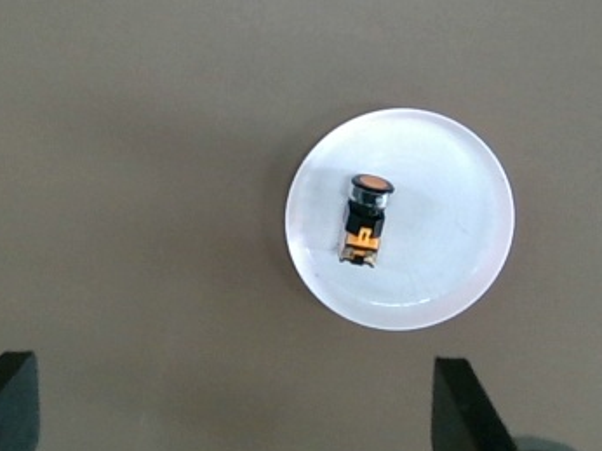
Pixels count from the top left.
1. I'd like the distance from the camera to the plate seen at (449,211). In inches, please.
21.9 in
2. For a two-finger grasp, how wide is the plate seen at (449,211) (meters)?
0.186 m
